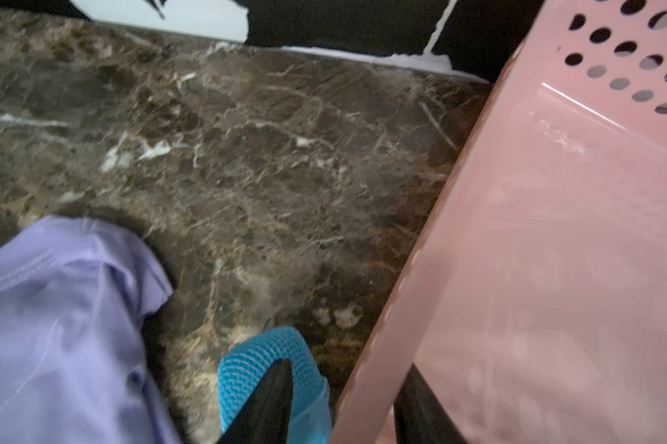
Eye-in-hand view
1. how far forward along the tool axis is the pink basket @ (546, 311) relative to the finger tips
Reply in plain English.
Along where the gripper points, the separation between its tips and the pink basket @ (546, 311) is 5.1 centimeters.
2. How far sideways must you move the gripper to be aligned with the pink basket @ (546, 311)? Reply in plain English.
The horizontal offset in the image from the tool tip to the pink basket @ (546, 311) is 12.2 centimeters right.
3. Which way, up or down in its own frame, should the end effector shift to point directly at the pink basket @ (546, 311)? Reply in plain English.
To aim directly at the pink basket @ (546, 311), the end effector must shift, in its own frame, down.
